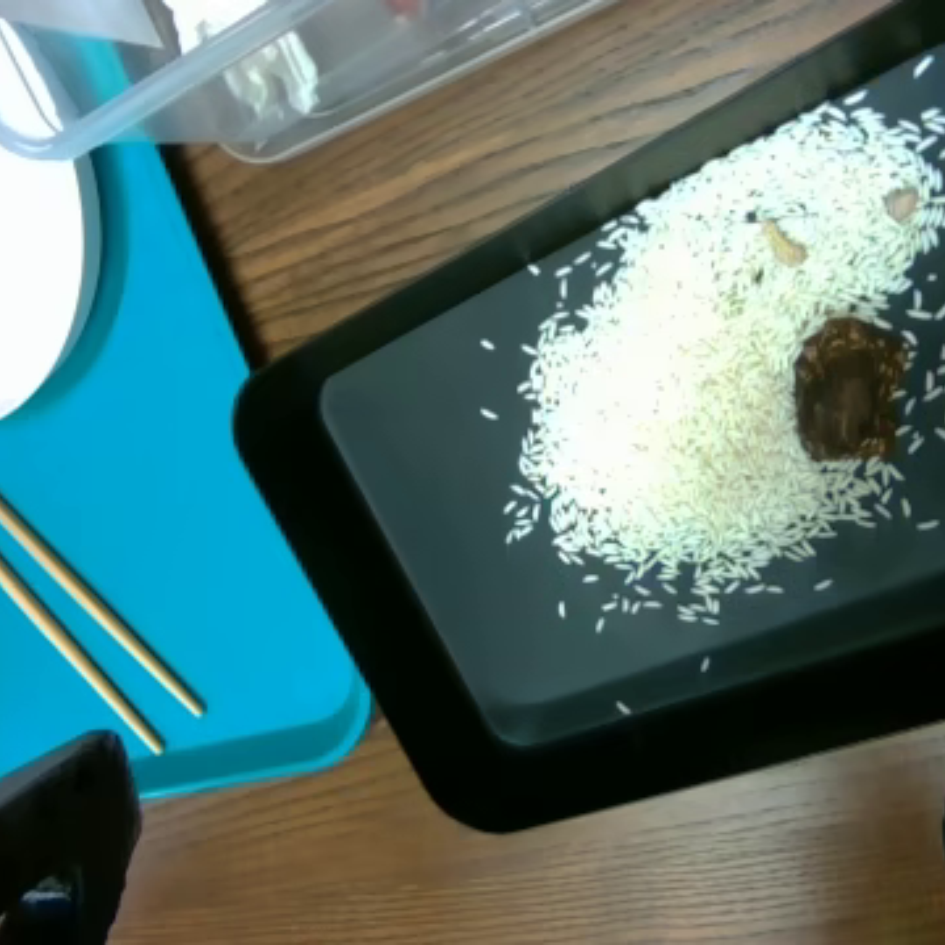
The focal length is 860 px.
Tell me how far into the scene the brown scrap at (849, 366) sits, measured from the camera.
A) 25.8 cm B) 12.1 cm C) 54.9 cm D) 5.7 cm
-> A
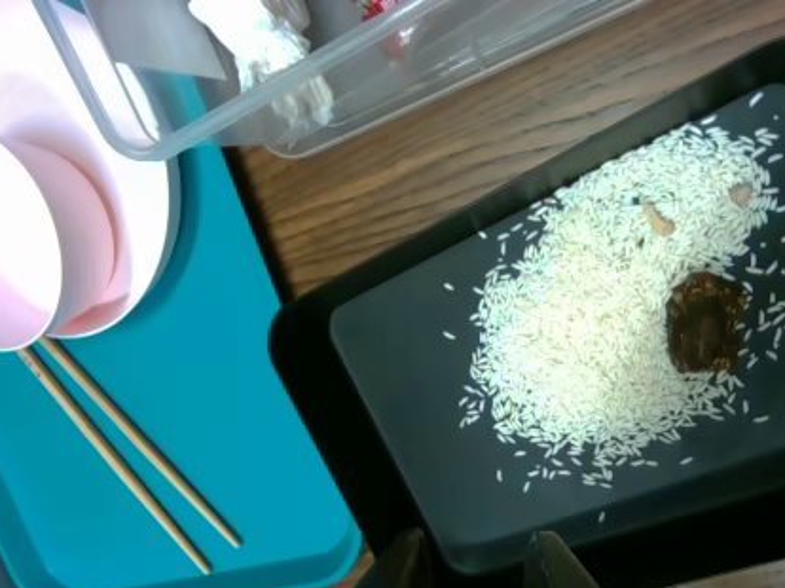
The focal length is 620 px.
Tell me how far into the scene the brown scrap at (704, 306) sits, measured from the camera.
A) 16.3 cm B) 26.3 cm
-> B
